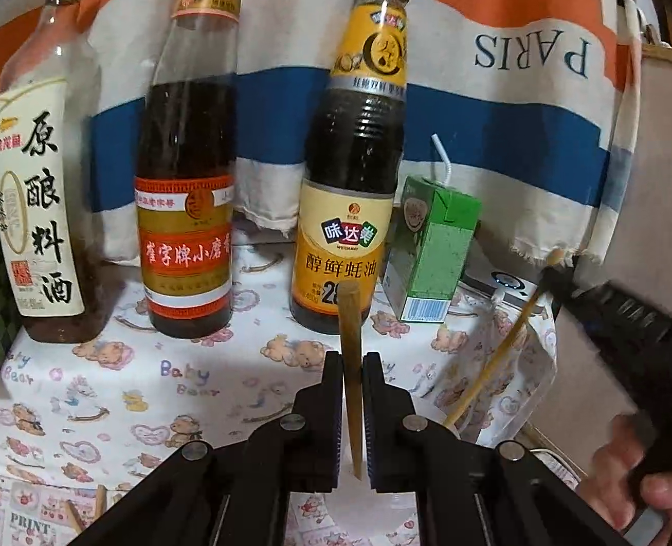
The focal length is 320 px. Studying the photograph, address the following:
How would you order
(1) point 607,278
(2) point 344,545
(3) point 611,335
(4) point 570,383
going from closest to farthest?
(3) point 611,335
(2) point 344,545
(1) point 607,278
(4) point 570,383

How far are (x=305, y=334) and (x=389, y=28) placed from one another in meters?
0.203

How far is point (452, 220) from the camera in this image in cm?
21.0

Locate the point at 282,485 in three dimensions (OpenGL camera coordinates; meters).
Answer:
(-0.011, -0.044, -0.054)

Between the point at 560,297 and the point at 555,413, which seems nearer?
the point at 560,297

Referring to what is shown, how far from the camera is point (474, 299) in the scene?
28.4 centimetres

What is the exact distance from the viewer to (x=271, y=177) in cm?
19.6

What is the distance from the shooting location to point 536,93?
17.3 cm

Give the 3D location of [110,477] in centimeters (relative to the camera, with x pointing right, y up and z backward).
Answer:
(-19.0, -16.7, -17.0)

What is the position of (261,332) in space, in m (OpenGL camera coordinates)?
(-0.050, -0.040, -0.205)

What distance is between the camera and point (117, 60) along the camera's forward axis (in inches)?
4.70

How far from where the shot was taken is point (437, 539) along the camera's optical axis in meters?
0.037

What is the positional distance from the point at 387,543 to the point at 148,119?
0.340 m

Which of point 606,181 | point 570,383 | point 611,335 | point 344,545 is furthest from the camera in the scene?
point 570,383

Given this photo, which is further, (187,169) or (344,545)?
(344,545)

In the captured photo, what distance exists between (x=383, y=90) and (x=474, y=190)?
15.2 centimetres

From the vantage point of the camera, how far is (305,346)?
7.86 inches

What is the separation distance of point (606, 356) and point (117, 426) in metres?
0.345

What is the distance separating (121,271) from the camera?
224 millimetres

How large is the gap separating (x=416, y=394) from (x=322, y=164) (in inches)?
7.87

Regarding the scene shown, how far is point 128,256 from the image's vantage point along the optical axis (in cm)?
18.4

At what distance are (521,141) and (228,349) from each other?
260 millimetres

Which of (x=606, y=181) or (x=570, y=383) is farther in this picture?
(x=570, y=383)
